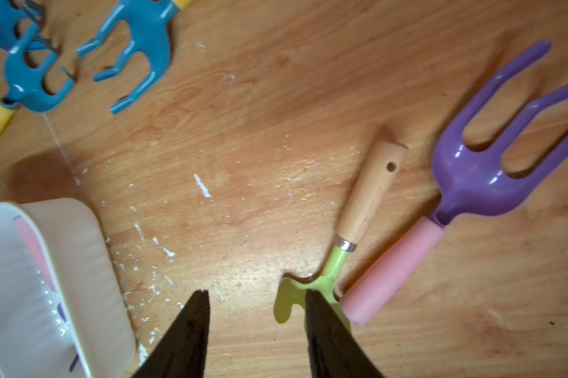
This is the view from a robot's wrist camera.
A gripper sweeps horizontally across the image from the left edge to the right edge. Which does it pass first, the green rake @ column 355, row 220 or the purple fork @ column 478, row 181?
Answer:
The green rake
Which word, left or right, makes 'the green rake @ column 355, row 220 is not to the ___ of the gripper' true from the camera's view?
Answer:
Left
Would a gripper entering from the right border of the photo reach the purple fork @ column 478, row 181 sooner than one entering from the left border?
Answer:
Yes
